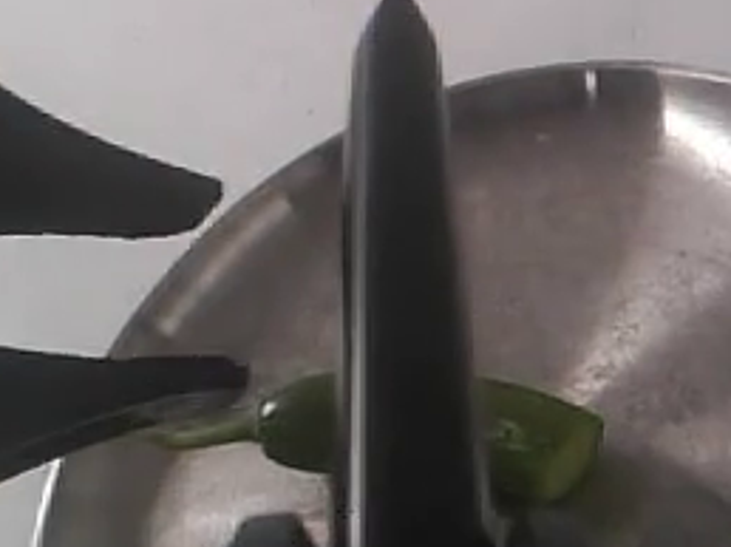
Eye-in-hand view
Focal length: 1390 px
depth from camera for point (661,103)
Measure in m. Answer: 0.409 m
Which has the larger distance to the camera, point (179,296) or point (4,69)? Answer: point (4,69)
How far is point (556,154) from where the picture was taken in m? Answer: 0.415 m
What depth does the camera see point (548,151) at in m? Answer: 0.417 m
